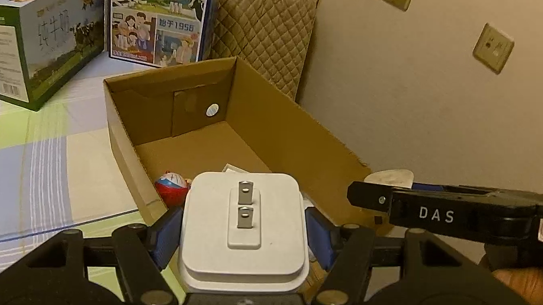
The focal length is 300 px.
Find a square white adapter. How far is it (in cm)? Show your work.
Pixel: (244, 225)
Opposite edges: (181, 232), (306, 232)
Apparent size = 306 − 181 = 125 px
Actual size ≈ 5.3 cm
Depth = focal length × actual size / apparent size = 300 × 5.3 / 125 = 12.7 cm
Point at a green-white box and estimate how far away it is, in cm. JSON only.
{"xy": [43, 29], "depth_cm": 40.7}
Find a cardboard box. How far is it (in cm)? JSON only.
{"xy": [162, 125], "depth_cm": 45.3}
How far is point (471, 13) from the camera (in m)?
0.50
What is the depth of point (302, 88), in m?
1.07
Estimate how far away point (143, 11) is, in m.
0.55
